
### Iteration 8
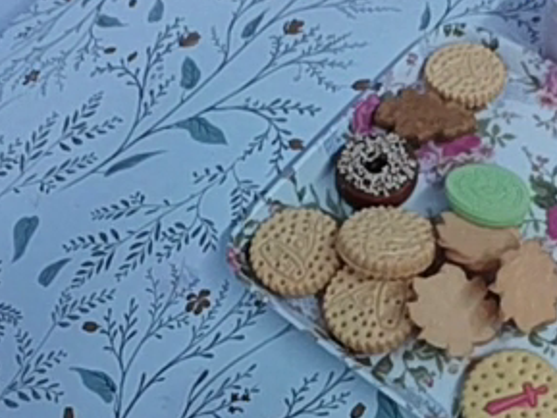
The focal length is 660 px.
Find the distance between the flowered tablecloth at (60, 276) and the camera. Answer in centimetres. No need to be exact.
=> Approx. 37cm.
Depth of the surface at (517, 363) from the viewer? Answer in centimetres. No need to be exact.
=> Approx. 27cm.
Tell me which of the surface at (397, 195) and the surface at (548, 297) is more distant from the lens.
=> The surface at (397, 195).

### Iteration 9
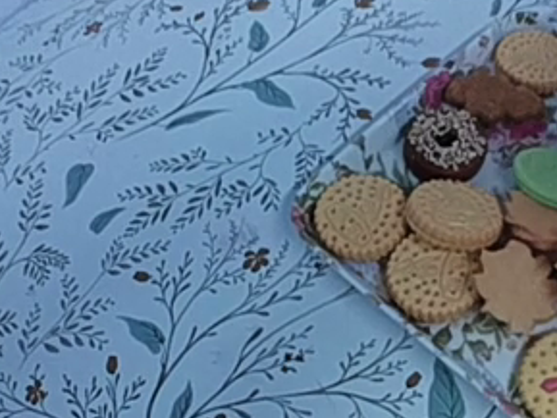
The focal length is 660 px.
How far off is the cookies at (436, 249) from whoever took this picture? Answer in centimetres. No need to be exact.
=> Approx. 30cm.
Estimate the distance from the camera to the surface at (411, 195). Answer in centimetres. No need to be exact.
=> Approx. 31cm.
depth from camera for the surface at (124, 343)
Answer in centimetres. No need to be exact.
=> Approx. 33cm.
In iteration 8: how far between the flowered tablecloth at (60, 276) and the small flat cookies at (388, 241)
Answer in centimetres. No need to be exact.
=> Approx. 19cm.
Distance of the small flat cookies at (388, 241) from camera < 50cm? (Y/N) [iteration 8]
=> Y.
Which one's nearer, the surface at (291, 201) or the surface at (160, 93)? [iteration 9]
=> The surface at (291, 201).
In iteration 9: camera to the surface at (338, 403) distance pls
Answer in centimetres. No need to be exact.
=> Approx. 29cm.
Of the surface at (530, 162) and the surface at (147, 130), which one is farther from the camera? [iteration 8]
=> The surface at (147, 130).
